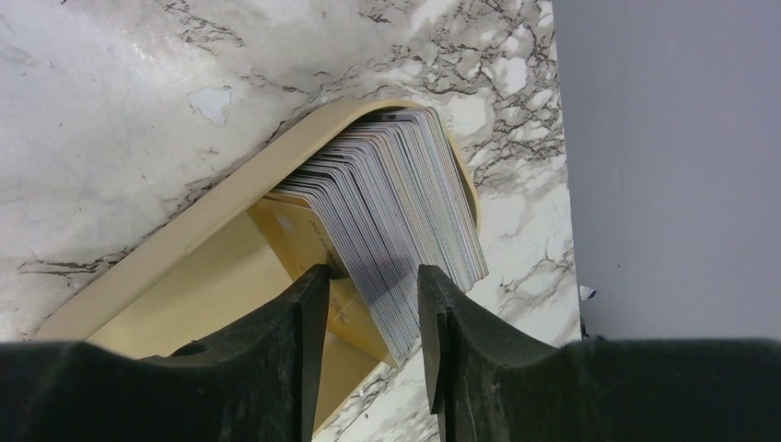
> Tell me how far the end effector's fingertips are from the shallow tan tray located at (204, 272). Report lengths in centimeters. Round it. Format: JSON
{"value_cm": 8}
